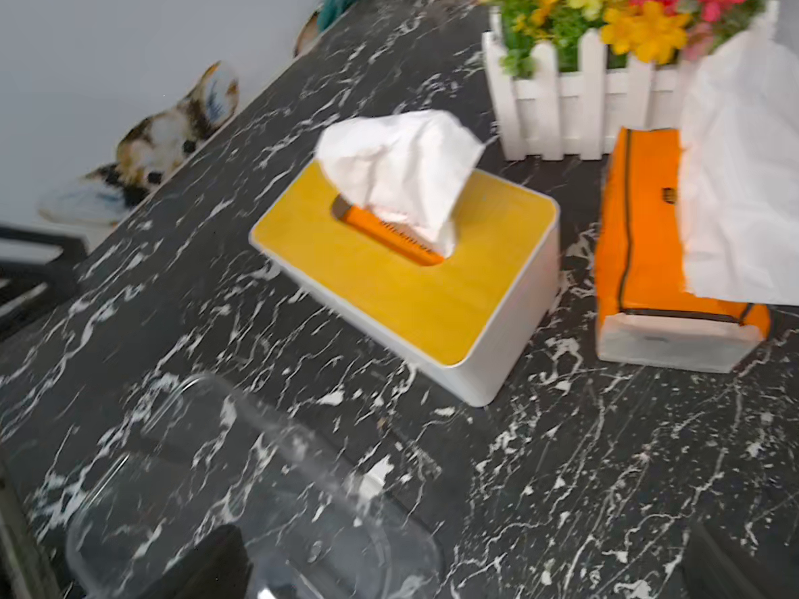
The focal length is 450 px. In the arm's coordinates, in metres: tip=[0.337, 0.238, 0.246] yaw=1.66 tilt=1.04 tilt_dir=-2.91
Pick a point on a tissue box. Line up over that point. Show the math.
Tissue box: at (659, 327)
Where the gripper would land: (549, 576)
Offset right in the picture ~ 0.082 m
Offset up in the picture ~ 0.122 m
Picture right, in the arm's axes = (cos(yaw), sin(yaw)) = (cos(1.66), sin(1.66)) = (-0.089, 0.996)
Picture up, in the arm's axes = (-sin(yaw), cos(yaw)) = (-0.996, -0.089)
Move = offset right * picture right + offset up * picture up = 0.082 * (-0.089, 0.996) + 0.122 * (-0.996, -0.089) = (-0.129, 0.071) m
Goal = tip + move = (0.337, 0.238) + (-0.129, 0.071) = (0.208, 0.309) m
Distance to move = sqrt((-0.129)**2 + 0.071**2) = 0.147 m
Already lined up (within 0.02 m)? 0.147 >= 0.02, so no
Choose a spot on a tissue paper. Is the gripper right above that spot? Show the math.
Tissue paper: at (777, 235)
Where the gripper would land: (549, 576)
Offset right in the picture ~ 0.144 m
Offset up in the picture ~ 0.149 m
Picture right, in the arm's axes = (cos(yaw), sin(yaw)) = (cos(1.66), sin(1.66)) = (-0.089, 0.996)
Picture up, in the arm's axes = (-sin(yaw), cos(yaw)) = (-0.996, -0.089)
Move = offset right * picture right + offset up * picture up = 0.144 * (-0.089, 0.996) + 0.149 * (-0.996, -0.089) = (-0.161, 0.130) m
Goal = tip + move = (0.337, 0.238) + (-0.161, 0.130) = (0.176, 0.368) m
Distance to move = sqrt((-0.161)**2 + 0.130**2) = 0.207 m
Lined up (within 0.02 m)? 0.207 >= 0.02, so no
